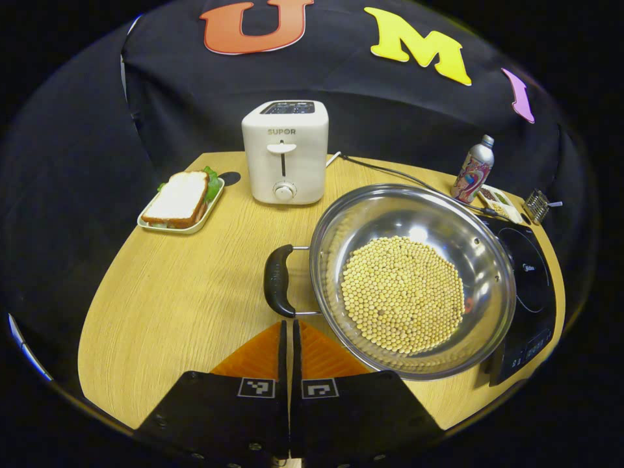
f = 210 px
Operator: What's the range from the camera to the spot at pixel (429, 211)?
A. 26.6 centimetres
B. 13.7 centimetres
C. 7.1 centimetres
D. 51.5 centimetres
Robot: A
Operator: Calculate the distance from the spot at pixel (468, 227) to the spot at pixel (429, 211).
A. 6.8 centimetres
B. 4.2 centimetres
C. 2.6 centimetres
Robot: A
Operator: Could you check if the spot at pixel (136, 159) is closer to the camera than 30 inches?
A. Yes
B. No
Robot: A
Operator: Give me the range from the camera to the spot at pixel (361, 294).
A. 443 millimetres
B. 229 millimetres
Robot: B
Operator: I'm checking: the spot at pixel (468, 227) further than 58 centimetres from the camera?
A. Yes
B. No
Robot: B
